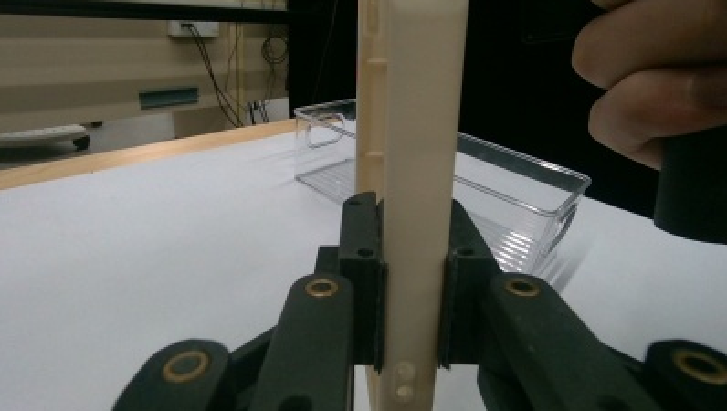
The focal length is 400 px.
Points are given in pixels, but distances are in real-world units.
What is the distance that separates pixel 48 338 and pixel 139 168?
221 mm

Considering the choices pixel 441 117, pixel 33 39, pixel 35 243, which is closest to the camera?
pixel 441 117

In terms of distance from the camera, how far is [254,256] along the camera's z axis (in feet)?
0.971

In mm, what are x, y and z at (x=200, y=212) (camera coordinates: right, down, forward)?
(-141, 6, 339)

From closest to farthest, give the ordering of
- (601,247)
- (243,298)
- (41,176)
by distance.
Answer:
(243,298) < (601,247) < (41,176)

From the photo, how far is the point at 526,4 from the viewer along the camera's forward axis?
13.0cm

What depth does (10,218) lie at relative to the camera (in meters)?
0.299

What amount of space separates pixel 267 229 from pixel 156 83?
1.316 meters

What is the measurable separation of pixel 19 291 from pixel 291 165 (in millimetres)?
265

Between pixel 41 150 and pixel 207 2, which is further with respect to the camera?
pixel 41 150

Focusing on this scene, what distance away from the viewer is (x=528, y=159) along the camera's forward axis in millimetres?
346

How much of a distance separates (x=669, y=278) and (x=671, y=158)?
29.9 centimetres

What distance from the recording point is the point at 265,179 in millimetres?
409

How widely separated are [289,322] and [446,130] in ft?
0.132

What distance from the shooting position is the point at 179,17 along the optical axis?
1.037 meters

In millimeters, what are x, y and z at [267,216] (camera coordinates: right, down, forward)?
(-85, 10, 348)

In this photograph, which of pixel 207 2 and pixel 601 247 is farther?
pixel 207 2

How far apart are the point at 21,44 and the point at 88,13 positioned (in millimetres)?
370

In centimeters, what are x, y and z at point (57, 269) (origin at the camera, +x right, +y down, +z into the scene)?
(-20.2, 4.2, 25.8)

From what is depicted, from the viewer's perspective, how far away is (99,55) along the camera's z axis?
1.218 meters

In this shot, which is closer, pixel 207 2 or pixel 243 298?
pixel 243 298

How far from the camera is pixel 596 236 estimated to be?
385 mm

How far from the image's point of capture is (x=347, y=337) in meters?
0.059
